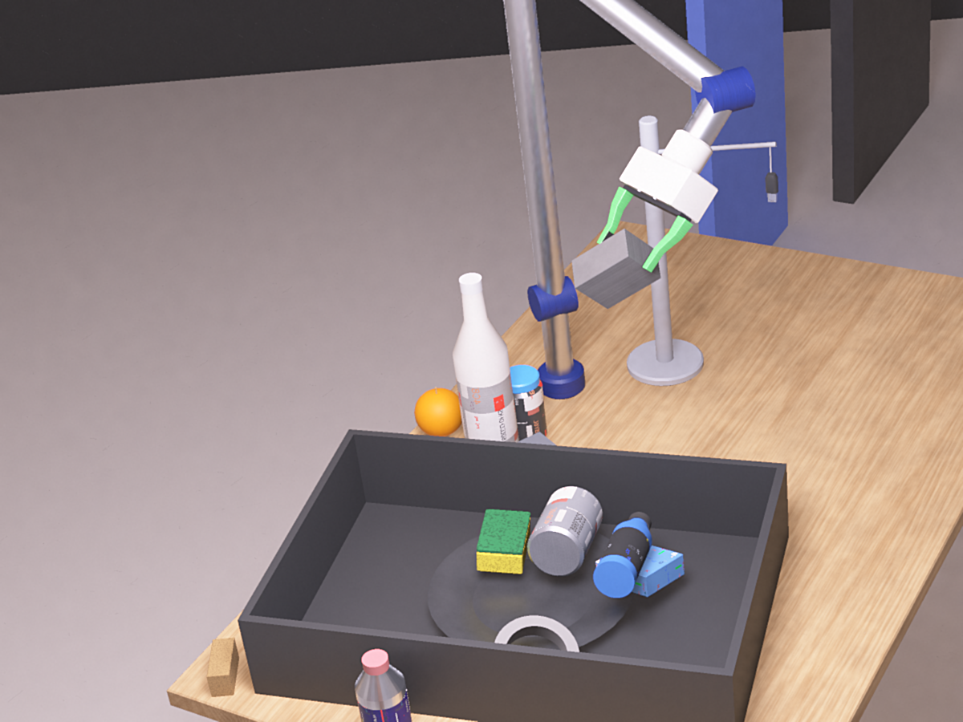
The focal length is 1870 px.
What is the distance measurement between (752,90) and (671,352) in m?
0.56

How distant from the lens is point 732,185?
411.8 cm

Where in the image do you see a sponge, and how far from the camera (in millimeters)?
(503,541), 2412 millimeters

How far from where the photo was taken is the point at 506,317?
4.28m

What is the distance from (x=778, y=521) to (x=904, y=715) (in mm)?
891

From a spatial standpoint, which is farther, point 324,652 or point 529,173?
point 529,173

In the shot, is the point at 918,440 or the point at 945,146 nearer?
the point at 918,440

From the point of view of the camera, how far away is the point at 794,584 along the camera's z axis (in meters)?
2.37

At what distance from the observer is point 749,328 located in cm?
288.6

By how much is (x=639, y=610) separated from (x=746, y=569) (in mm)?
155

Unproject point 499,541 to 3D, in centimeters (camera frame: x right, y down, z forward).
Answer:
(2.3, 23.4, 241.2)

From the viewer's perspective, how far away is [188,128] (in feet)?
17.53

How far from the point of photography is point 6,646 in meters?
3.49

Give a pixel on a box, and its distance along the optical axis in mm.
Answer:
(223, 667), 2306 mm

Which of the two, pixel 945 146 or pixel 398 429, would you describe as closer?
pixel 398 429

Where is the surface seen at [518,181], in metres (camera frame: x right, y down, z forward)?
(0.097, -0.465, 4.839)

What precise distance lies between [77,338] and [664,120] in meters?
1.69

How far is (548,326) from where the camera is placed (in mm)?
2726

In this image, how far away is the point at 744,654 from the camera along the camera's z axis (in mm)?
2144
